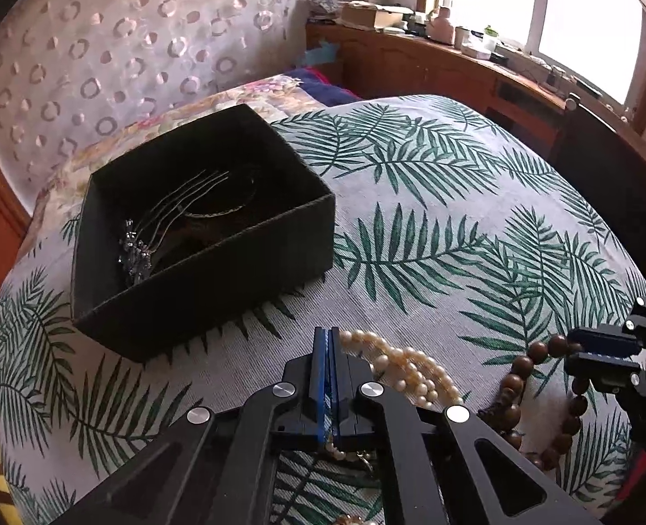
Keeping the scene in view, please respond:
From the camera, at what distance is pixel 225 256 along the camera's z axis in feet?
0.326

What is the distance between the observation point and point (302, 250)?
124 millimetres

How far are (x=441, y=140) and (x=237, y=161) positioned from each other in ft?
0.658

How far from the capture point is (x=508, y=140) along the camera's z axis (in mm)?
258

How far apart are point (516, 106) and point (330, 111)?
1063mm

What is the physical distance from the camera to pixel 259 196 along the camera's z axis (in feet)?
0.577

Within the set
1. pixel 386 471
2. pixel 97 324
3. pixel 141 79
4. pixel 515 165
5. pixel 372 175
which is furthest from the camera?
pixel 141 79

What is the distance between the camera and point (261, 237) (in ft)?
0.337

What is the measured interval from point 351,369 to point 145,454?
0.239ft

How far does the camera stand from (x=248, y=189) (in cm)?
18.0

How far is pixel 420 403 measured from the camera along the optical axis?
10.6 cm

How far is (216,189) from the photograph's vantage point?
7.02 inches

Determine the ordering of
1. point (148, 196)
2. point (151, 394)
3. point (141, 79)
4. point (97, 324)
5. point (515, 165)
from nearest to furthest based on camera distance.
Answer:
1. point (97, 324)
2. point (151, 394)
3. point (148, 196)
4. point (515, 165)
5. point (141, 79)

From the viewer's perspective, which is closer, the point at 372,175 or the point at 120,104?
the point at 372,175

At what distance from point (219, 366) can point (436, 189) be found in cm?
19.3

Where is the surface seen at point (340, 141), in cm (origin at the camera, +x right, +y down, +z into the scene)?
(1.5, -11.1, 23.4)

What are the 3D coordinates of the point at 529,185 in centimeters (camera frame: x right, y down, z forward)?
(20.8, -7.9, 21.1)

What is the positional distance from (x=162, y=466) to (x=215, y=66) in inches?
82.14

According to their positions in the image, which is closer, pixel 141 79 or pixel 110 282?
pixel 110 282

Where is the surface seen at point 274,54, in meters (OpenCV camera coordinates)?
(-0.355, -1.516, 1.547)

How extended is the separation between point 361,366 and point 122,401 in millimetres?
133

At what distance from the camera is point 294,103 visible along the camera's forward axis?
0.930 m

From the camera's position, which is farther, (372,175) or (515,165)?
(515,165)
